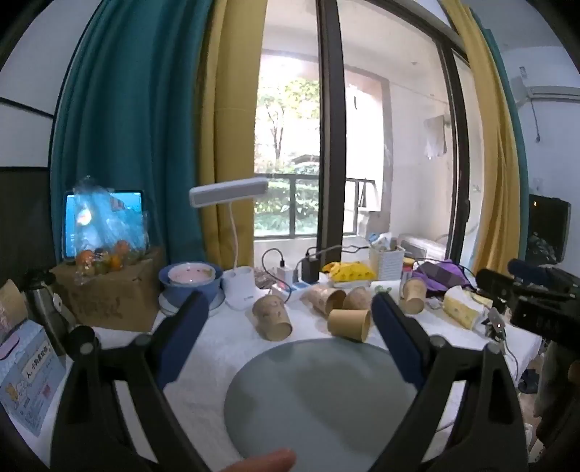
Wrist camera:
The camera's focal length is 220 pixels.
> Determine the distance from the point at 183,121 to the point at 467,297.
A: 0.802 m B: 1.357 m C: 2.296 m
A
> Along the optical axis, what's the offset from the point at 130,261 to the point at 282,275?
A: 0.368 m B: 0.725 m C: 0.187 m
C
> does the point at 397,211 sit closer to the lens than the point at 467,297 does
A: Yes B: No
B
